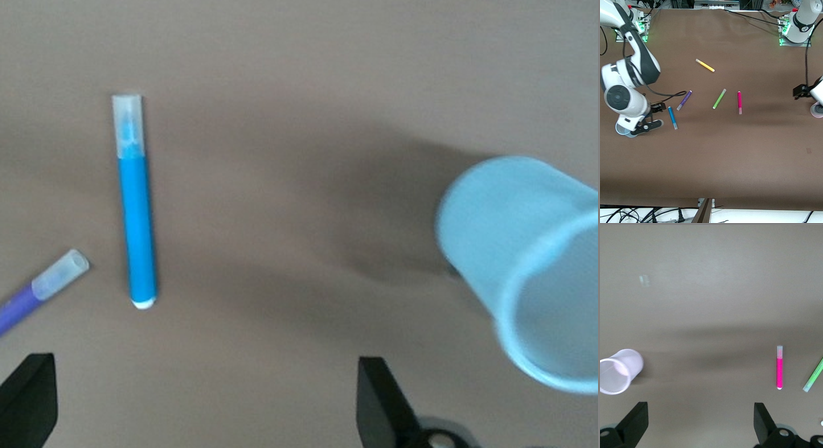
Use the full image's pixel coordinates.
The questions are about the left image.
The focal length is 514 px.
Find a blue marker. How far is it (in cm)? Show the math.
Location: (134, 201)
Edges: (126, 95), (145, 307)
Apparent size = √((145 - 126)² + (307 - 95)²) = 213 px
True size ≈ 13.1 cm
Depth = focal length × true size / apparent size = 514 × 13.1 / 213 = 31.6 cm
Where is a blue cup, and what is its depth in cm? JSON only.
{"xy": [562, 287], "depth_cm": 28.4}
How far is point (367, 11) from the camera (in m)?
0.273
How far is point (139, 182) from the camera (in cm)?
29.5
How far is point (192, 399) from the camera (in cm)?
35.3
